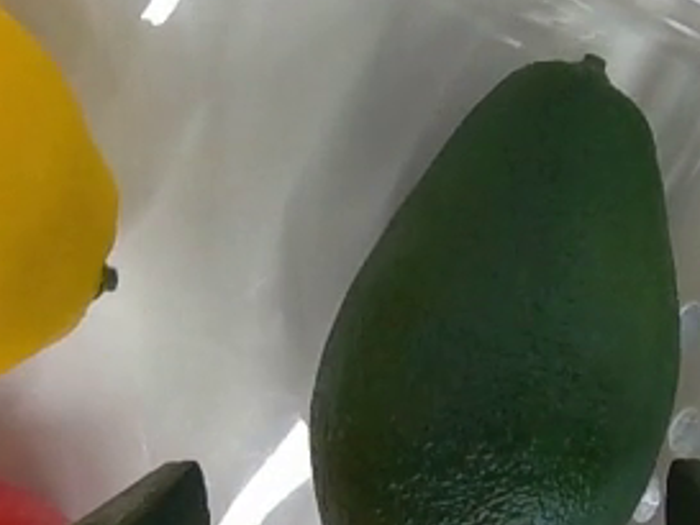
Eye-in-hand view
i need the depth for the dark green avocado-shaped fruit at [496, 362]
Reply in plain English.
=> The camera's distance to the dark green avocado-shaped fruit at [496, 362] comes out to 14.3 centimeters.
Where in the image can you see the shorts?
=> I can't tell, because I don't see any shorts.
Tell me how far into the scene point [339, 129] sits, measured from the camera. Reply in plain English.
=> The camera's distance to point [339, 129] comes out to 18.3 centimeters.
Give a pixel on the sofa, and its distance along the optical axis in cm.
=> I can't tell, because I don't see any sofa.
